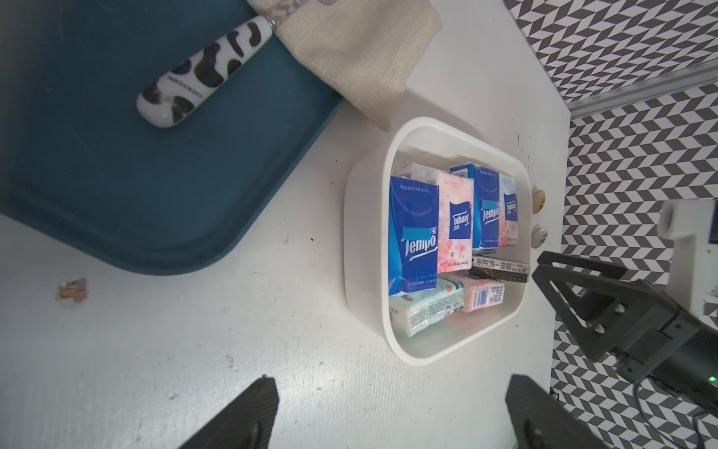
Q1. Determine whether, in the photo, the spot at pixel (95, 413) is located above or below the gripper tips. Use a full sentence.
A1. The spot at pixel (95, 413) appears below the gripper tips in the photo.

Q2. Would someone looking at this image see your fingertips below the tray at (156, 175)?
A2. Yes.

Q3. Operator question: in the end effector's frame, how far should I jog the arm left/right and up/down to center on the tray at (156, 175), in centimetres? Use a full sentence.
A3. The in-plane displacement from the gripper axis to the tray at (156, 175) amounts to 11.2 centimeters to the left and 5.6 centimeters up.

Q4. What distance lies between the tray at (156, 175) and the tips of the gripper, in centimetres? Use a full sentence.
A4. The gap from the gripper tips to the tray at (156, 175) is around 14.1 centimeters.

